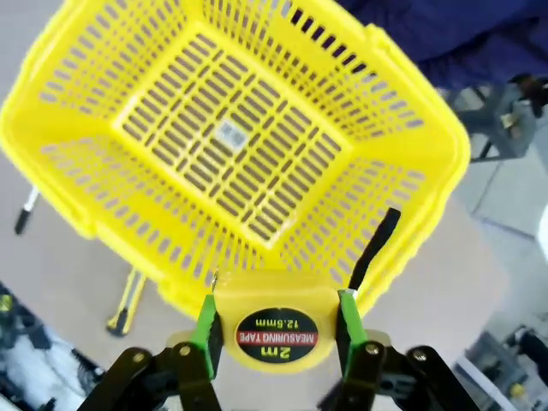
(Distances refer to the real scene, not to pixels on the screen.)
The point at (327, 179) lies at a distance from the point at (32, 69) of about 0.36 m.
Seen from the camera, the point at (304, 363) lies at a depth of 0.13 m.
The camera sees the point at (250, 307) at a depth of 0.12 m.
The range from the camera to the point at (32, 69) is 0.18 m.
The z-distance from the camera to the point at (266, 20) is 0.27 m.
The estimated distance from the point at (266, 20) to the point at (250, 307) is 0.27 m.
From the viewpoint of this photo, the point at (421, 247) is 0.46 m away.
